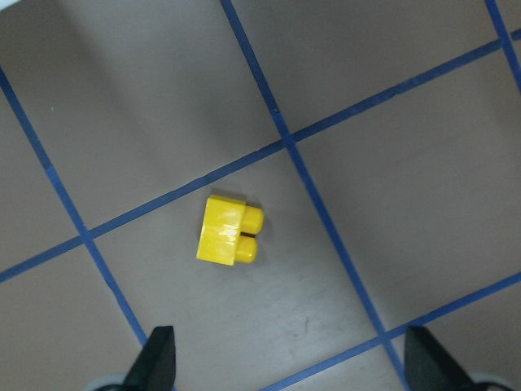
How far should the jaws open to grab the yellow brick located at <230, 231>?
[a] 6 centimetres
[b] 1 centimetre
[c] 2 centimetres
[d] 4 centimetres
[a]
